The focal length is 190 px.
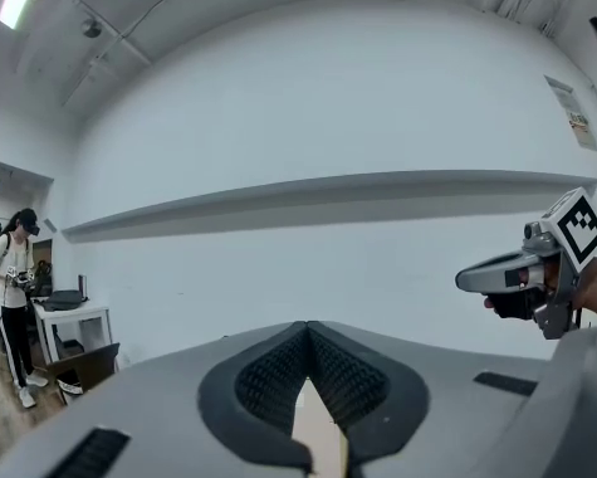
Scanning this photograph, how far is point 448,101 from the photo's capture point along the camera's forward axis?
21.91 inches

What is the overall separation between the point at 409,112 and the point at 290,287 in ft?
2.95

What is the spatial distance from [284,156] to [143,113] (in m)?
1.28

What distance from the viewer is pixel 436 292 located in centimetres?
70.1

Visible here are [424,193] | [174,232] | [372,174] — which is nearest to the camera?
[372,174]

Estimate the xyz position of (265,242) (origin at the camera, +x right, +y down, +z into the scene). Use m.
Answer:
(-0.155, 0.015, 0.893)

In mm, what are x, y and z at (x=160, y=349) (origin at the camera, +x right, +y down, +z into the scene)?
(-924, 740, 1020)

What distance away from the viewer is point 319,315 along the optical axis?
2.659ft

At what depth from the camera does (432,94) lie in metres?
0.57

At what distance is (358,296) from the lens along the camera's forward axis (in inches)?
30.69

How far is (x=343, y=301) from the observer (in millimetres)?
792

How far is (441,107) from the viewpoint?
1.852 feet

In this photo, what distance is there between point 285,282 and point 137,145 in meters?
1.34

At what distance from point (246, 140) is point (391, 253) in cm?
80.0

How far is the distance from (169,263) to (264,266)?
640mm

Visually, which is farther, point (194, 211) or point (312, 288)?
point (194, 211)

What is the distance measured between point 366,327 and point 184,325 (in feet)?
3.26

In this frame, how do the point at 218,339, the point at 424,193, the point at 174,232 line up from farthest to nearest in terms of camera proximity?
1. the point at 174,232
2. the point at 218,339
3. the point at 424,193

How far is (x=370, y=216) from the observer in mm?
791

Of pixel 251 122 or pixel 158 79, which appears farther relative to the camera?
pixel 158 79

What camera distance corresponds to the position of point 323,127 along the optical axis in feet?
2.23

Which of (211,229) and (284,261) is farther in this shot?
(211,229)

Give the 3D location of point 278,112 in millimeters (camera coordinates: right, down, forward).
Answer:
(-92, -554, 735)
